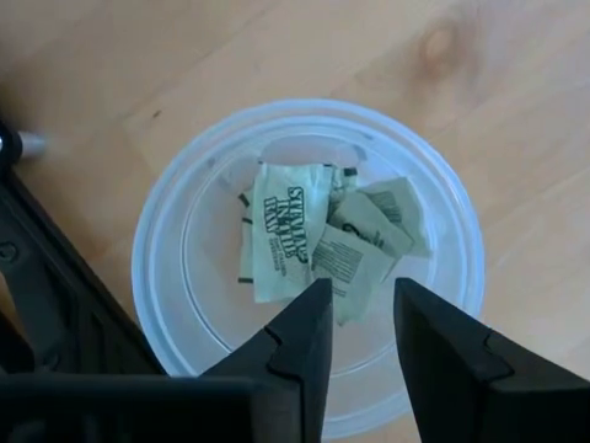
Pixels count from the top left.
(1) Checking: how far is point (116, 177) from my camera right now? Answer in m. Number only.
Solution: 0.202
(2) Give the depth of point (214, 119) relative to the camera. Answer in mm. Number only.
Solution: 197
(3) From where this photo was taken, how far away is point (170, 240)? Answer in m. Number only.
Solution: 0.127
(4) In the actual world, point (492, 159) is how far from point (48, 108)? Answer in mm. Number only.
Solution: 222
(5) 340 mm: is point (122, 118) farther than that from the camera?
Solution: No
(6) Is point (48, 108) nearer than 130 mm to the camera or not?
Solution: No
